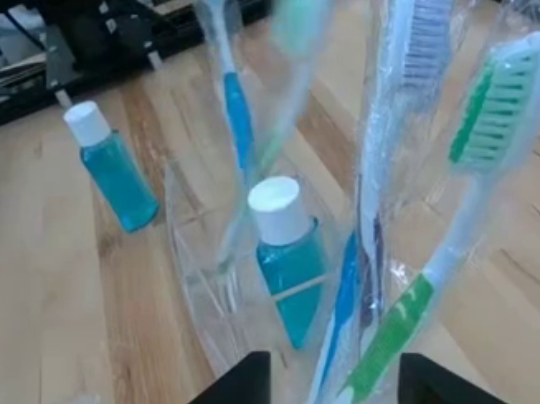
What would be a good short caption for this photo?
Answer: Dental care items on a table
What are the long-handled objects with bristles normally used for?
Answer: They are normally used for brushing teeth.
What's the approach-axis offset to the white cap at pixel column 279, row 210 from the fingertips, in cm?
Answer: Roughly 11.9 cm ahead of the tips.
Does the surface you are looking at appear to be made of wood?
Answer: Yes, the surface has a visible wood grain.
